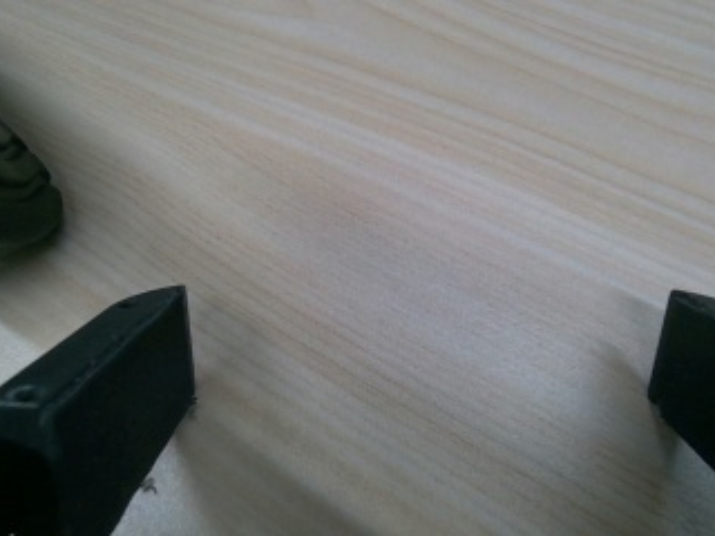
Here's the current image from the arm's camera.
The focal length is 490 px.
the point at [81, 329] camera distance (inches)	3
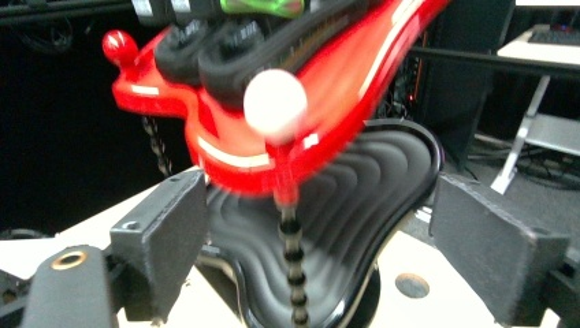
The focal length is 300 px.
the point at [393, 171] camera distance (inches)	13
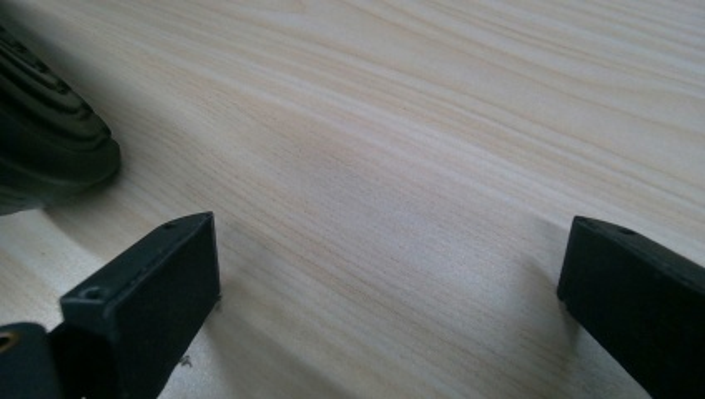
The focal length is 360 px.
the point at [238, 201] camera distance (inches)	5
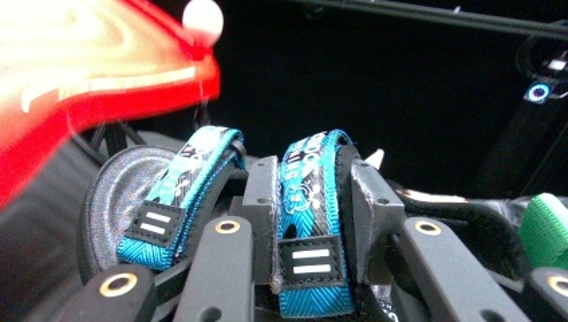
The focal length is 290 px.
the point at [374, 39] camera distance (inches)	47
